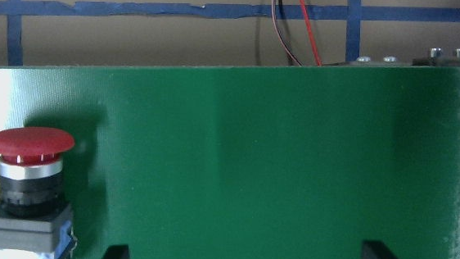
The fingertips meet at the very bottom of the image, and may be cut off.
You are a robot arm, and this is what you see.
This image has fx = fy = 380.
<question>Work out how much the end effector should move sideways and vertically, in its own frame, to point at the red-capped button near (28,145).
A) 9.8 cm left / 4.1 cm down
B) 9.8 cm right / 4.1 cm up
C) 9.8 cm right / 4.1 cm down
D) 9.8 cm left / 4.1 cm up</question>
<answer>D) 9.8 cm left / 4.1 cm up</answer>
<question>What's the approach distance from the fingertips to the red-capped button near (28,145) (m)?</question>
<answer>0.021 m</answer>
